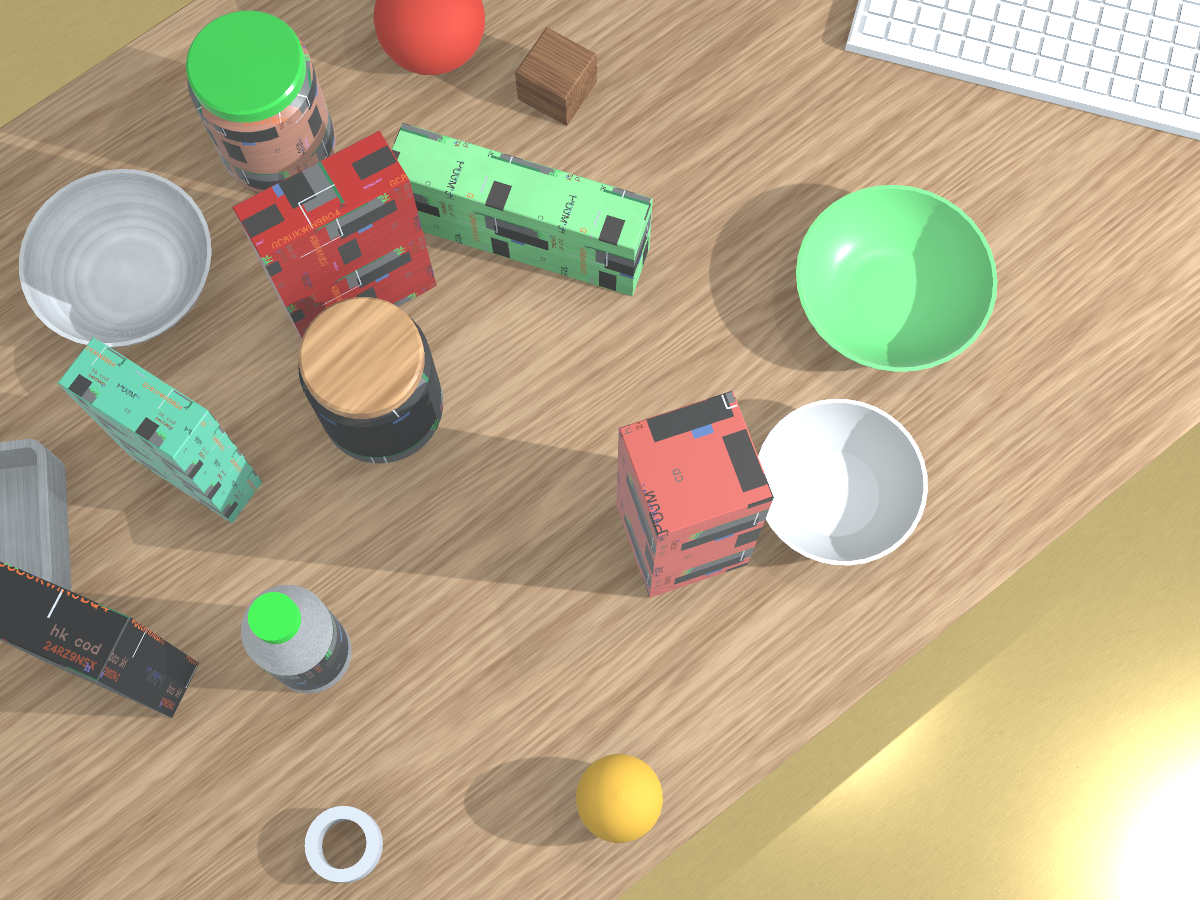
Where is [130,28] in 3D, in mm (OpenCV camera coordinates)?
(-608, -546, 2120)

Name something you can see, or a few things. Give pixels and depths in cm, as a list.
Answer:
- bowl (843, 481): 115.1 cm
- cube (556, 76): 119.7 cm

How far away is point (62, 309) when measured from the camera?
1.176m

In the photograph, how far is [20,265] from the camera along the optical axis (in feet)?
3.806

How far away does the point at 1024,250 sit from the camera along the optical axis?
3.954ft

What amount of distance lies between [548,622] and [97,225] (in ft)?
1.456

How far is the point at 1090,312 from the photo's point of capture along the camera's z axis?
46.90 inches

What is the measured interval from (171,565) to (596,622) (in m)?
0.299

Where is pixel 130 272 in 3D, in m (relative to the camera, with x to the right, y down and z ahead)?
(-0.343, -0.130, 1.197)

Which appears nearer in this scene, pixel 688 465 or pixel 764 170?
pixel 688 465

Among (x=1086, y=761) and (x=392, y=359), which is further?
(x=1086, y=761)

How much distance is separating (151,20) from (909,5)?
1.220 meters

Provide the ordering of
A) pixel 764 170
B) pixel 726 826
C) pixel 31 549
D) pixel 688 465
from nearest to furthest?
pixel 688 465 → pixel 31 549 → pixel 764 170 → pixel 726 826

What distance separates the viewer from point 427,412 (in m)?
1.114

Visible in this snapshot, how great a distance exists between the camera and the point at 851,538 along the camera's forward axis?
44.76 inches

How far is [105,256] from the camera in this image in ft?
3.940

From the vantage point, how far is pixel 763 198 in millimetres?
1217

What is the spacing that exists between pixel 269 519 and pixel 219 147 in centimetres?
26.7
